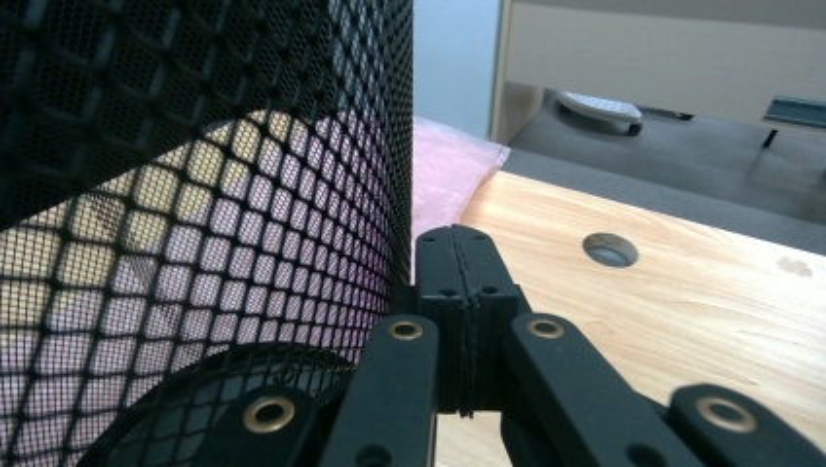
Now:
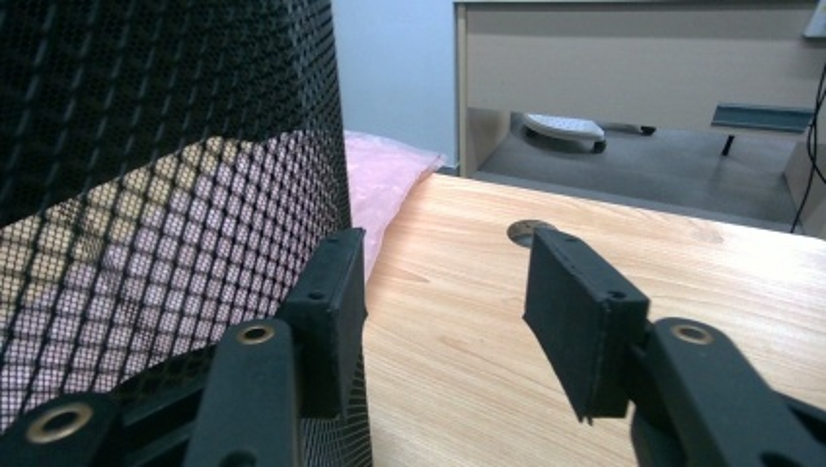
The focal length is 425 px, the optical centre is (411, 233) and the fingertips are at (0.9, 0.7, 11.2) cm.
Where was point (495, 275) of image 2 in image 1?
[575, 294]
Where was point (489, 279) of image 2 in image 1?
[570, 298]
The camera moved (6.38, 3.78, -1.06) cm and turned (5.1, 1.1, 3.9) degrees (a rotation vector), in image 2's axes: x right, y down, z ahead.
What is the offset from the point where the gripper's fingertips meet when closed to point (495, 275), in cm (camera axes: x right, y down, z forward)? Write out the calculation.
In image 1: (575, 294)
Lens distortion: small
With the camera's turn undone = (575, 294) rotated by (-5.1, -1.1, -3.9) degrees = (573, 321)
Shift in x = 573 - 495 = 78 px
Pixels from centre = 573 - 411 = 162 px
Depth = (focal length * move right - pixels from centre * move ahead) / shift = (425 * 6.38 - 162 * (-1.06)) / 78 = (2711.5 - (-171.72)) / 78 = 2883.22 / 78 = 37.0 cm
Right of the camera = (x - centre x) * depth / focal length = (495 - 411) * 37.0 / 425 = 7.3 cm
Down from the camera = (y - centre y) * depth / focal length = (275 - 233) * 37.0 / 425 = 3.7 cm
Offset = (right, down, depth) - fingertips = (7.3, 3.7, 37.0) - (0.9, 0.7, 11.2) = (6.4, 3.0, 25.8) cm
Between the fingers? no
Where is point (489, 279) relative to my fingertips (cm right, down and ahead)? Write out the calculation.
In image 1: (570, 298)
Lens distortion: small
With the camera's turn undone = (570, 298) rotated by (-5.1, -1.1, -3.9) degrees = (569, 326)
Shift in x = 569 - 489 = 80 px
Pixels from centre = 569 - 411 = 158 px
Depth = (focal length * move right - pixels from centre * move ahead) / shift = (425 * 6.38 - 158 * (-1.06)) / 80 = (2711.5 - (-167.48)) / 80 = 2878.98 / 80 = 36.0 cm
Right of the camera = (x - centre x) * depth / focal length = (489 - 411) * 36.0 / 425 = 6.6 cm
Down from the camera = (y - centre y) * depth / focal length = (279 - 233) * 36.0 / 425 = 3.9 cm
Offset = (right, down, depth) - fingertips = (6.6, 3.9, 36.0) - (0.9, 0.7, 11.2) = (5.7, 3.2, 24.8) cm
Between the fingers? no
